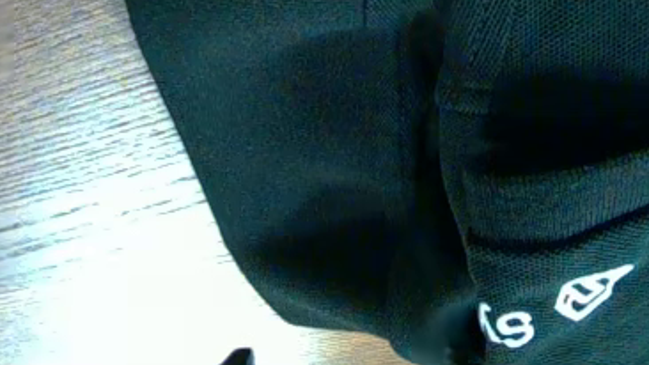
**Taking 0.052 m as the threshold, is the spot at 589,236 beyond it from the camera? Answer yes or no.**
Yes

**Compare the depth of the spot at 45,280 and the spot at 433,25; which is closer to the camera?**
The spot at 433,25

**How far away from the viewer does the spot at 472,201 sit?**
Around 0.117 m

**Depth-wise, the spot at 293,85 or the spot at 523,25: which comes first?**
The spot at 523,25

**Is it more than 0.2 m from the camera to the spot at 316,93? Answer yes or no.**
No

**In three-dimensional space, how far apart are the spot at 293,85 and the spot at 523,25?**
Around 0.058 m

